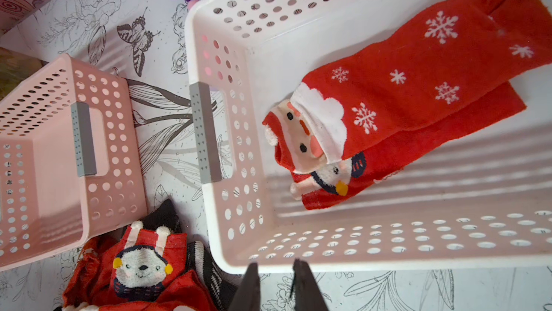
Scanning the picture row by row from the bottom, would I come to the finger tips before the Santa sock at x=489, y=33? Yes.
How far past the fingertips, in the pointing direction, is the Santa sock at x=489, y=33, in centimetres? About 12 cm, forward only.
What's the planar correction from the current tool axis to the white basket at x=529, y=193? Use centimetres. It's 18 cm right and 3 cm down in the gripper's frame.
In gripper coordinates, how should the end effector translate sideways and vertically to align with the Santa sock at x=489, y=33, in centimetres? The sideways and vertical offset from the gripper's axis to the Santa sock at x=489, y=33 is 15 cm right and 7 cm up.
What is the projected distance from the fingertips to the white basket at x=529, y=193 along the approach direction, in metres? Still 0.09 m.
